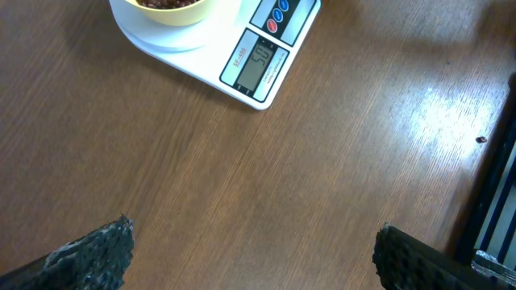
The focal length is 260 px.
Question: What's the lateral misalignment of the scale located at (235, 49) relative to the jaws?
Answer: 2.4 cm to the left

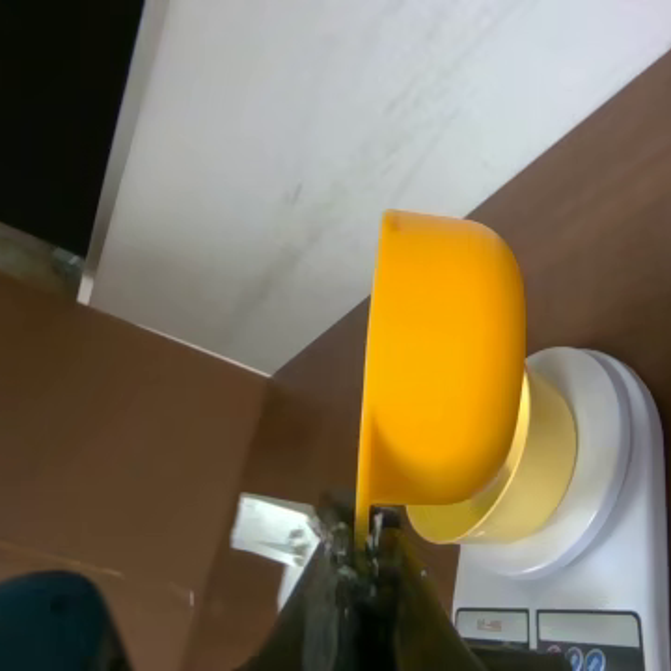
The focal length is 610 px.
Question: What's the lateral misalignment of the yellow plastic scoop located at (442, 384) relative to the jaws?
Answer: 1.2 cm to the right

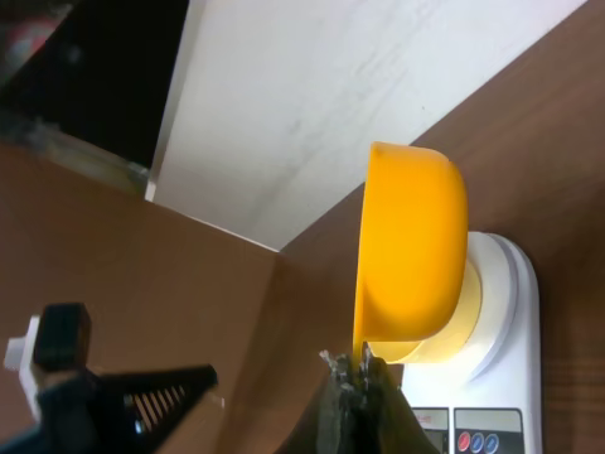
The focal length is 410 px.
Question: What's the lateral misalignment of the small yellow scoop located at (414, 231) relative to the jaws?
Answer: 1.3 cm to the right

